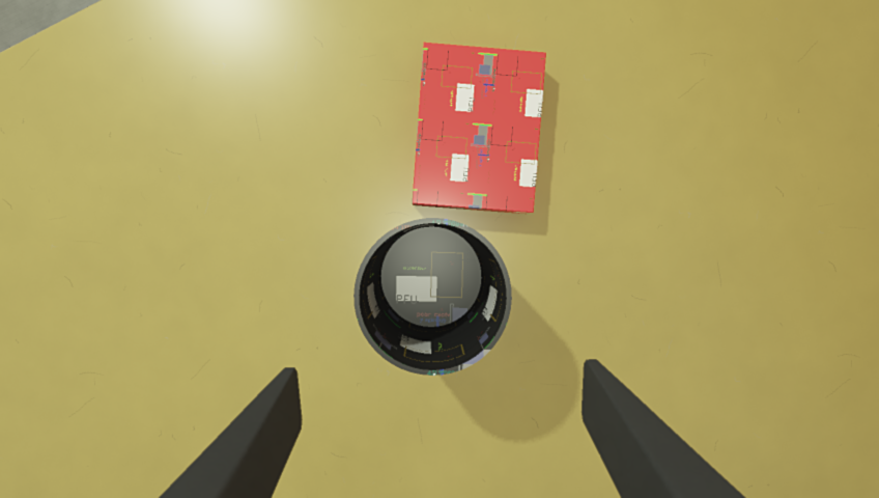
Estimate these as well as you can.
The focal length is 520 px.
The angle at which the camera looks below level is 87°.
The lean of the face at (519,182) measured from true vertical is 90°.
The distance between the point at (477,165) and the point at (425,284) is 10 centimeters.
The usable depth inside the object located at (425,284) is 12 centimeters.
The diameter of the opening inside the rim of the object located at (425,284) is 8 centimeters.
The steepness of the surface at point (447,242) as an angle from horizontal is 0°.
